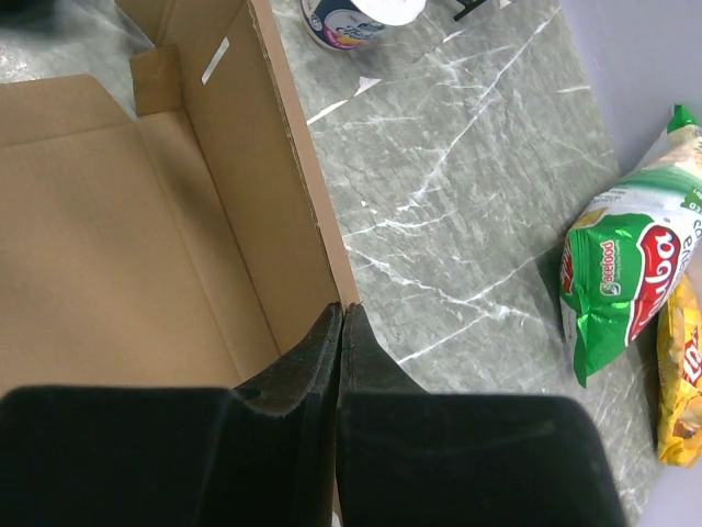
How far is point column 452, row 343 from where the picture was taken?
The depth is 36.5 cm.
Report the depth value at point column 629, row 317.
Roughly 38.1 cm.
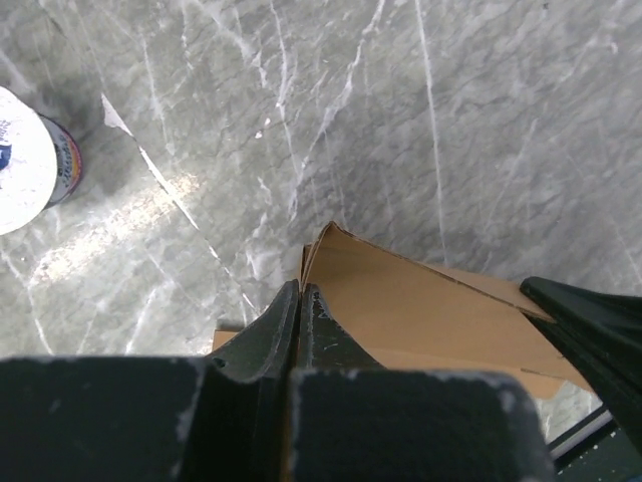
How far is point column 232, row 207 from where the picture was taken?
The depth is 26.6 cm.
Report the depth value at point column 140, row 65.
Roughly 24.1 cm.
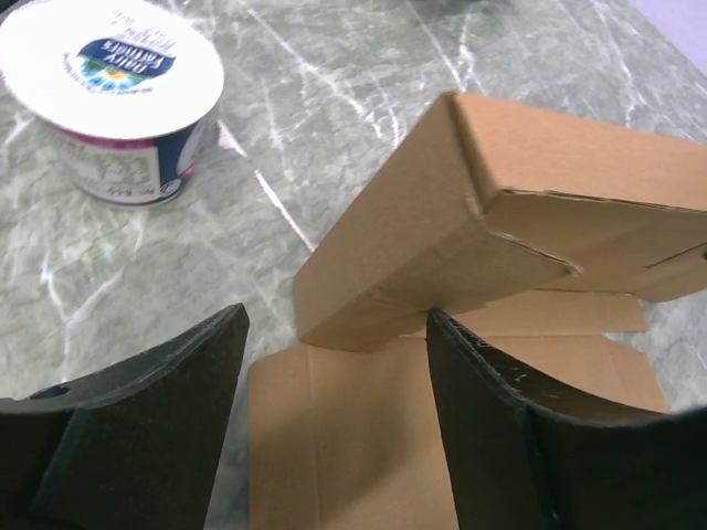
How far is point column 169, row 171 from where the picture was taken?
The depth is 17.8 cm.
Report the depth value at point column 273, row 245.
Roughly 21.8 cm.
